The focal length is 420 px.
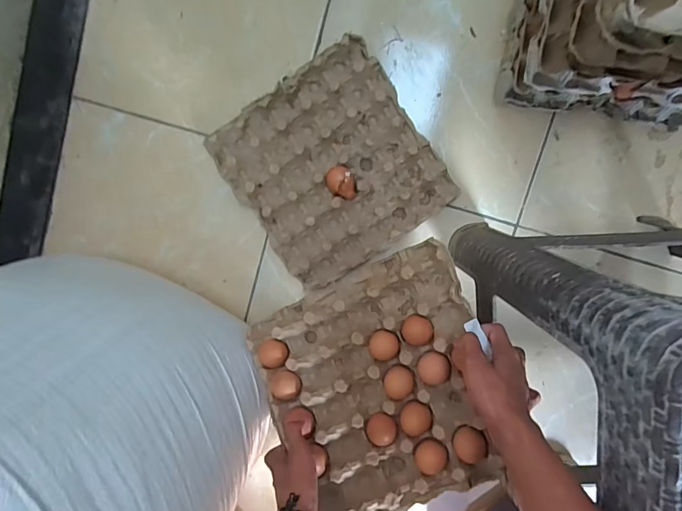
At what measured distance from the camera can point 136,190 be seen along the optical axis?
74.2cm

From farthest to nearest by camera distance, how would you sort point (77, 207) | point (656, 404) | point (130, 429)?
point (77, 207), point (130, 429), point (656, 404)

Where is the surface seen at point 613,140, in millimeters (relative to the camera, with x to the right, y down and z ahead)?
(449, -190, 676)

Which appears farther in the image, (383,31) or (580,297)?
(383,31)

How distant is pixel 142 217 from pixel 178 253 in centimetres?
8.6

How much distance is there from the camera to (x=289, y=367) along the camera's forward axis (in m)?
0.571

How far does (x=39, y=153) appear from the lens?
0.702 metres

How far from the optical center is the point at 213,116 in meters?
0.726

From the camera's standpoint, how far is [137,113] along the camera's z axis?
2.370 ft

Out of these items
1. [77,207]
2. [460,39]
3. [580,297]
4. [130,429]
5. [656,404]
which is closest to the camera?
[656,404]

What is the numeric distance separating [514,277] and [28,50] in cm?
74.8

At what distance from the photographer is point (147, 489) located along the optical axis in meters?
0.378

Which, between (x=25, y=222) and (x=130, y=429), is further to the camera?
(x=25, y=222)

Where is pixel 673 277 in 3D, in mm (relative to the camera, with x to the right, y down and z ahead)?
(570, 38, 699)

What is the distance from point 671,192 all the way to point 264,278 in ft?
2.319

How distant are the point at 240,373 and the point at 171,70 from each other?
50.9 centimetres

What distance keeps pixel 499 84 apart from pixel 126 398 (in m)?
0.677

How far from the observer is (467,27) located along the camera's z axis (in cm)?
67.3

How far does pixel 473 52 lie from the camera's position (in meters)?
0.677

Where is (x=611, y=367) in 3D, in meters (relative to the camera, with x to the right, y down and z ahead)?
(0.205, 0.085, 0.310)

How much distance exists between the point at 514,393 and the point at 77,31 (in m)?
0.835

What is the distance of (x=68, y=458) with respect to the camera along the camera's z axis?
349mm

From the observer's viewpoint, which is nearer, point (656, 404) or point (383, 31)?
point (656, 404)
